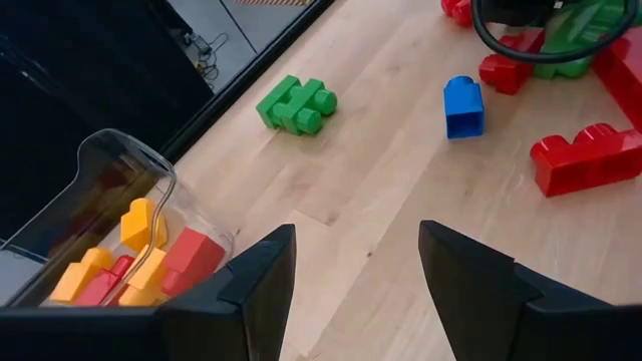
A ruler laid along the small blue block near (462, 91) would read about 5.9 cm.
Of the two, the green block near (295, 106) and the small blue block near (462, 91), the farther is the green block.
